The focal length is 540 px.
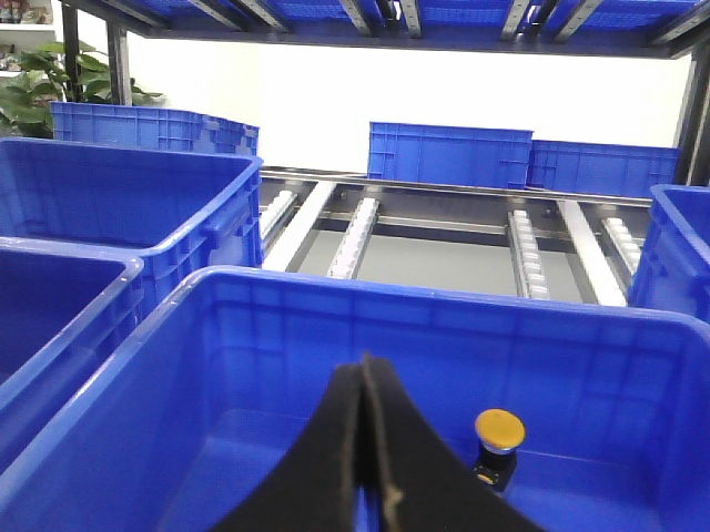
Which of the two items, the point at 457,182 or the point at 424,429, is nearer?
the point at 424,429

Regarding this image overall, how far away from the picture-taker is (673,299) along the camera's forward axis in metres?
0.595

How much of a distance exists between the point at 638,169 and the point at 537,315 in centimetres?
130.7

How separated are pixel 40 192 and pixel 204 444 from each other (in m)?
0.572

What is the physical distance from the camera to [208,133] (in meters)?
1.652

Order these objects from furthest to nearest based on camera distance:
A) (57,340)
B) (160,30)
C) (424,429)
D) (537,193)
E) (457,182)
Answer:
(160,30) > (457,182) > (537,193) > (57,340) > (424,429)

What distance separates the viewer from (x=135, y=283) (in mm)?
474

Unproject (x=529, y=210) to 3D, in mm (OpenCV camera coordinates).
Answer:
(324, -84, 1034)

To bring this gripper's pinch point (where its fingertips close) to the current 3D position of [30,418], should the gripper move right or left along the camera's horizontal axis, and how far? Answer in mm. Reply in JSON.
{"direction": "left", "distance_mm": 214}

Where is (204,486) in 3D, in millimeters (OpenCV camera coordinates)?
(-131, 197, 464)

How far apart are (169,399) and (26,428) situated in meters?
0.101

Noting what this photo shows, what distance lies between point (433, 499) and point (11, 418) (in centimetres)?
36.5

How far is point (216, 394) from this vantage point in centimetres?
51.8

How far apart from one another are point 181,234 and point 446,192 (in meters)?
0.632

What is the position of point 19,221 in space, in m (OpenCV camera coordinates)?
(-0.542, -0.053, 0.875)

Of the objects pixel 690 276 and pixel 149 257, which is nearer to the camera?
pixel 149 257

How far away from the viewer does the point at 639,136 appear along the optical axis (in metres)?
1.763

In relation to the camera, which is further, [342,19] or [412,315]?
[342,19]

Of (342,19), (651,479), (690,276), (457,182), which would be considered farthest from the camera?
(342,19)

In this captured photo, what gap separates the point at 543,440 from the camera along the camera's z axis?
0.491 meters

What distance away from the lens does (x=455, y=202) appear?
106.5cm

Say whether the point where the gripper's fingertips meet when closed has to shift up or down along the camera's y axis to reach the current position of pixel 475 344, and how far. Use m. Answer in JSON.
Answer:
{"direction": "down", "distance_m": 0.044}

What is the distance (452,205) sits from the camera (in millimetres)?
1068

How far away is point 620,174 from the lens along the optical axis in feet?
5.085

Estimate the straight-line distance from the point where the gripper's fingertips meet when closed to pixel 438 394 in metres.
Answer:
0.390

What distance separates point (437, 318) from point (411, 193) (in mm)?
645

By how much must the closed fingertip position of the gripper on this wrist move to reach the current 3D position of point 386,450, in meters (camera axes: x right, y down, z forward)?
(0.003, -0.003, -0.037)
